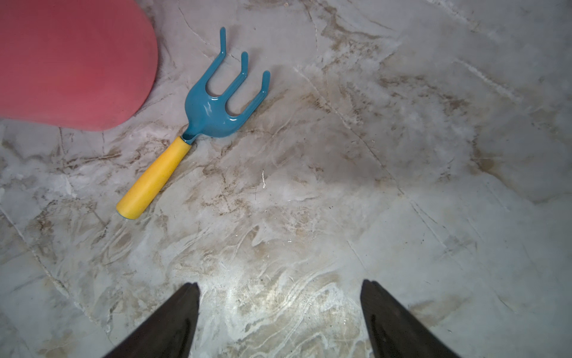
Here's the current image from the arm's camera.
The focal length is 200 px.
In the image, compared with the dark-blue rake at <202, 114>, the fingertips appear lower.
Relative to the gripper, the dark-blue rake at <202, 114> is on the left.
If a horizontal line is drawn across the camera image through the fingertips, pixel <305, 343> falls below it.
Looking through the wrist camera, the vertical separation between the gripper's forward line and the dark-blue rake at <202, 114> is 47 mm up.
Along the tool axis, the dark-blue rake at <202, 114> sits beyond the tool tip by 163 mm.
